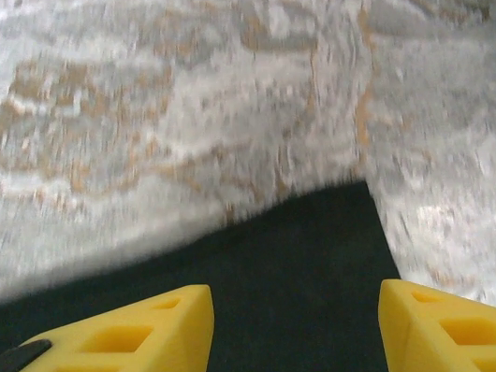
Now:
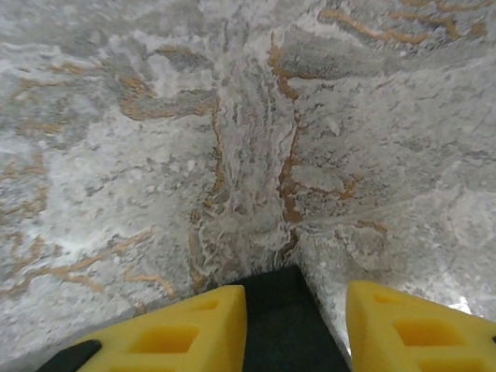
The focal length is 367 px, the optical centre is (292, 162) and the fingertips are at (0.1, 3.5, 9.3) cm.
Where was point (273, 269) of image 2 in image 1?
[342, 183]
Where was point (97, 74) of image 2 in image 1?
[227, 13]
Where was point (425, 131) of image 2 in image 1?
[463, 85]
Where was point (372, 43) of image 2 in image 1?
[431, 17]
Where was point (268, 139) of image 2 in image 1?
[350, 78]
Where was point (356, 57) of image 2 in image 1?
[419, 25]
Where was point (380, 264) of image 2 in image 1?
[424, 186]
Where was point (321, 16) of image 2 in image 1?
out of view
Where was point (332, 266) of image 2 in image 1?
[388, 184]
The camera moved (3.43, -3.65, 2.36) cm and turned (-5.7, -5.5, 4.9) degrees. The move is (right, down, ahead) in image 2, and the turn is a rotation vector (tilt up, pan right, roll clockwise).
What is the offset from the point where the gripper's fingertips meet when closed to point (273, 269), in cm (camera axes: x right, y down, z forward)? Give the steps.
In image 1: (342, 183)
Lens distortion: small
With the camera's turn undone = (342, 183) rotated by (5.7, 5.5, -4.9) degrees = (379, 141)
Parallax in y = 141 - 269 = -128 px
Pixels from centre = 141 - 162 = -21 px
Depth = (focal length × move down - pixels from centre × move ahead) / parallax = (367 × (-3.65) - (-21) × 2.36) / (-128) = (-1339.55 - (-49.56)) / (-128) = -1289.99 / (-128) = 10.1 cm
Right of the camera = (x - centre x) × depth / focal length = (273 - 292) × 10.1 / 367 = -0.5 cm
Down from the camera = (y - centre y) × depth / focal length = (269 - 162) × 10.1 / 367 = 2.9 cm
Offset = (right, down, depth) - fingertips = (-0.5, 2.9, 10.1) - (0.1, 3.5, 9.3) = (-0.6, -0.6, 0.8) cm
Between the fingers? maybe
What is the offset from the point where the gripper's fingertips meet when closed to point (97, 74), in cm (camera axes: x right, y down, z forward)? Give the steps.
In image 1: (227, 13)
Lens distortion: small
With the camera's turn undone = (227, 13) rotated by (5.7, 5.5, -4.9) degrees = (246, -24)
Parallax in x = 246 - 97 = 149 px
Pixels from centre = 246 - 292 = -46 px
Depth = (focal length × move right - pixels from centre × move ahead) / parallax = (367 × 3.43 - (-46) × 2.36) / 149 = (1258.81 - (-108.56)) / 149 = 1367.37 / 149 = 9.2 cm
Right of the camera = (x - centre x) × depth / focal length = (97 - 292) × 9.2 / 367 = -4.9 cm
Down from the camera = (y - centre y) × depth / focal length = (74 - 162) × 9.2 / 367 = -2.2 cm
Offset = (right, down, depth) - fingertips = (-4.9, -2.2, 9.2) - (0.1, 3.5, 9.3) = (-5.0, -5.7, -0.1) cm
Between the fingers? no
